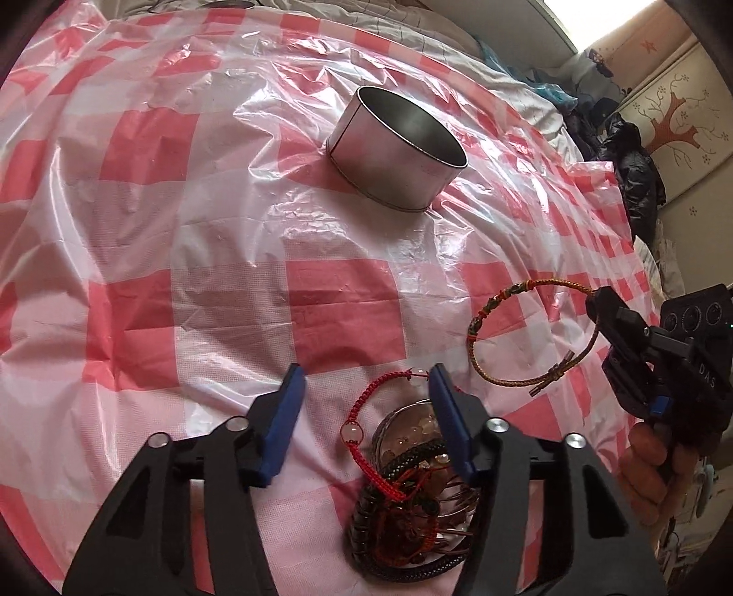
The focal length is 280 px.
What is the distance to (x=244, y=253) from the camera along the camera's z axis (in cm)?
12.1

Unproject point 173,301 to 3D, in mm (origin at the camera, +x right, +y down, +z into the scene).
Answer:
(-84, 1, 104)

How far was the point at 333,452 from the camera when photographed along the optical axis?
0.112m

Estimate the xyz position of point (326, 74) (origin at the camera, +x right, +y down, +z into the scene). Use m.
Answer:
(-0.038, -0.225, 0.216)

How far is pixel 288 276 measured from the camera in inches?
5.05

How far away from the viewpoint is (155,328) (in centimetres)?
9.9

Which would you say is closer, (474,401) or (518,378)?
(474,401)

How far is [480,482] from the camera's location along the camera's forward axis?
0.200 feet

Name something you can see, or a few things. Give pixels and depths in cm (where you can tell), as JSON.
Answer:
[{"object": "red-and-white checked plastic sheet", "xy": [183, 229], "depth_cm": 11.3}, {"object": "round metal tin", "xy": [397, 150], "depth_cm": 15.4}, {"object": "braided orange-green bracelet", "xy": [527, 339]}]

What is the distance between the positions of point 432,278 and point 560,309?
0.195m

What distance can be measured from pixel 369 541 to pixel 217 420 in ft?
0.269

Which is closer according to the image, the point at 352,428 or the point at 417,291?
the point at 352,428

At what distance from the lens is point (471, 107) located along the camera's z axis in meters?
0.375

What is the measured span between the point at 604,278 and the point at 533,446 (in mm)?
503

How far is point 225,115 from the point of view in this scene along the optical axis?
13.6 centimetres

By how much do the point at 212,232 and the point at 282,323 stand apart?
5.5cm

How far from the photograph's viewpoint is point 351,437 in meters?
0.116

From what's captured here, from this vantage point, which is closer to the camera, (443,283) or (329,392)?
(329,392)
